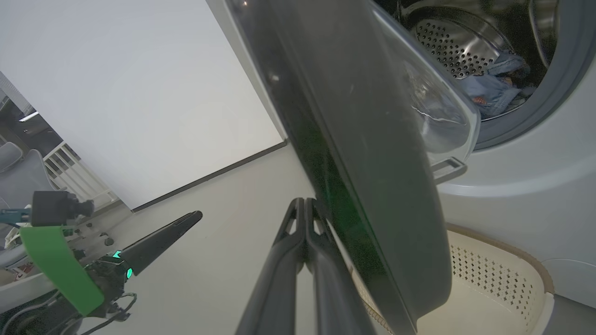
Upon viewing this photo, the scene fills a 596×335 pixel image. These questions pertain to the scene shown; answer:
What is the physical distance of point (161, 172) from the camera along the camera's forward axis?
1.480 m

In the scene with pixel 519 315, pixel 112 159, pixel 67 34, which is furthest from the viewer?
pixel 112 159

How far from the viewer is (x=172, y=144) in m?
1.447

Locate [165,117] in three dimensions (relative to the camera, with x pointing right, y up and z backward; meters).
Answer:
(-0.802, 0.293, -1.367)

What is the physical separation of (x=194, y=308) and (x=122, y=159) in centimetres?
119.0

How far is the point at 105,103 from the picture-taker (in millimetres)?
1232

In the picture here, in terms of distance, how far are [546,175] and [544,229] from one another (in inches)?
3.71

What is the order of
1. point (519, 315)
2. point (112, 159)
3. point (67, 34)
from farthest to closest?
point (112, 159) > point (67, 34) > point (519, 315)

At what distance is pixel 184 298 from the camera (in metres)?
0.765

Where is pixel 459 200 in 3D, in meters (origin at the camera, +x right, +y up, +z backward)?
(0.285, -0.061, -0.395)

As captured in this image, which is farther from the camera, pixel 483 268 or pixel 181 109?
pixel 181 109

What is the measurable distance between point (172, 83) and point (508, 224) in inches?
58.96

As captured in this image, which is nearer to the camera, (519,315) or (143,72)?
(519,315)

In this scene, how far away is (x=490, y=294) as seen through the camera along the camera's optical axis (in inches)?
16.10

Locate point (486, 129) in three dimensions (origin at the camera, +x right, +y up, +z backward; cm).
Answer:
(26.4, 5.2, -30.9)

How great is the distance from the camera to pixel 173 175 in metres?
1.460

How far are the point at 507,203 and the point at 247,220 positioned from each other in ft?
2.876

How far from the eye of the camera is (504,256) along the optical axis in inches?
14.24

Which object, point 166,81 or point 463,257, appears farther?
point 166,81

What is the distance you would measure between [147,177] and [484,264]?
1707 mm

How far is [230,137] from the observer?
1.352 meters

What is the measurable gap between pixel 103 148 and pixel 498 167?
182.5cm

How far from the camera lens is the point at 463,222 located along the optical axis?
0.412 meters
